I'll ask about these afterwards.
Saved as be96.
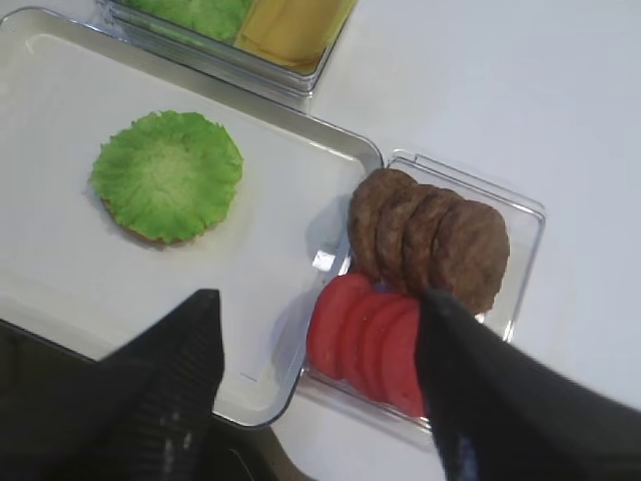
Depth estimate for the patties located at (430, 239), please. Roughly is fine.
0.36 meters

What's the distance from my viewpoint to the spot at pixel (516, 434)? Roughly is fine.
0.06 meters

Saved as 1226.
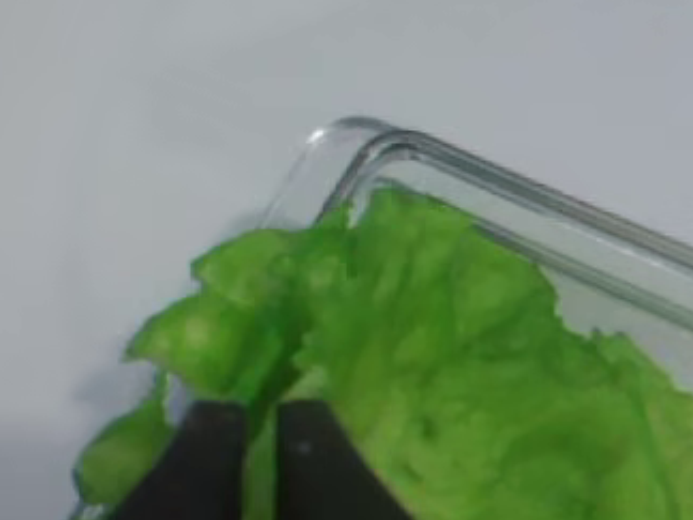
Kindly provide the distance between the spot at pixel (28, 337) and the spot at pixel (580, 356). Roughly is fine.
0.13 meters

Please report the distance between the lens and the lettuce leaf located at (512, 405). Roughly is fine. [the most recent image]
0.18 meters

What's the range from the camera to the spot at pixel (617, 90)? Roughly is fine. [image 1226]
0.25 meters

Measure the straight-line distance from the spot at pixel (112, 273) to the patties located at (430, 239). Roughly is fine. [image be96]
0.25 meters

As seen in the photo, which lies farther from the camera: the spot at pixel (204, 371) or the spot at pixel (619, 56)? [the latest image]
the spot at pixel (619, 56)

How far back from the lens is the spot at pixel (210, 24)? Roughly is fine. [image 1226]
0.27 meters

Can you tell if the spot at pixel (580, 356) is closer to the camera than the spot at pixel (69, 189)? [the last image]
yes

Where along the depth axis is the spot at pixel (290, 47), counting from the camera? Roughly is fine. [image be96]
0.42 meters

